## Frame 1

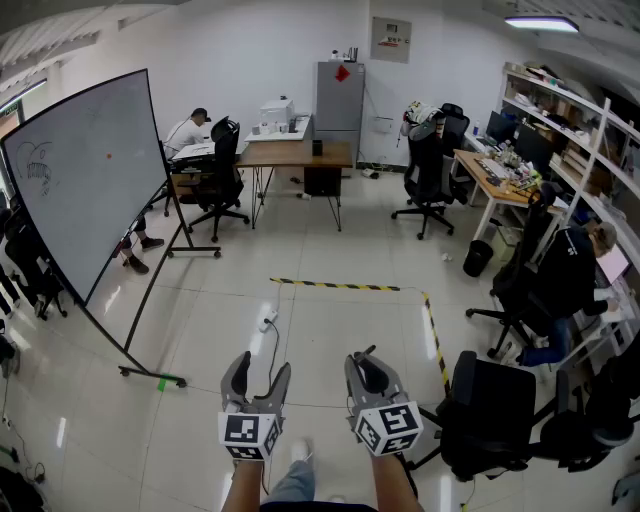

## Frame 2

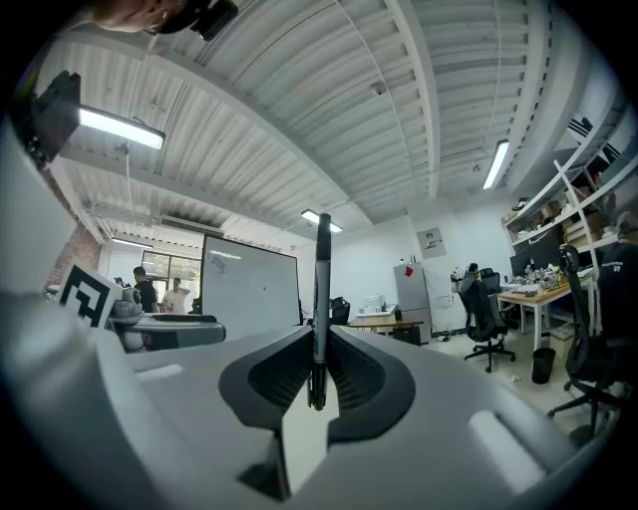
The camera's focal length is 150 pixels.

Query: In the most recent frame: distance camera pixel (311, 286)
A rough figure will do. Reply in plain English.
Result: Pixel (311, 286) lies at roughly 4.4 m from the camera.
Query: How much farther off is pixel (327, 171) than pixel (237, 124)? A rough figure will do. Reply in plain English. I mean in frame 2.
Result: Pixel (327, 171) sits deeper in the scene than pixel (237, 124), by 0.8 m.
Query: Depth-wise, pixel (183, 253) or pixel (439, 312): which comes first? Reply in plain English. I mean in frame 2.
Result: Weighing pixel (183, 253) against pixel (439, 312) for camera distance, the nearer is pixel (439, 312).
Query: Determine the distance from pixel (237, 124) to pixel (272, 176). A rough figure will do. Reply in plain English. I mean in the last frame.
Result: The 3D distance between pixel (237, 124) and pixel (272, 176) comes to 0.9 m.
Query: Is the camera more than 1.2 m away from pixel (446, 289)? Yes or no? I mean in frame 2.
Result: yes
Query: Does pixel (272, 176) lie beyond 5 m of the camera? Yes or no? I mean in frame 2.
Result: no
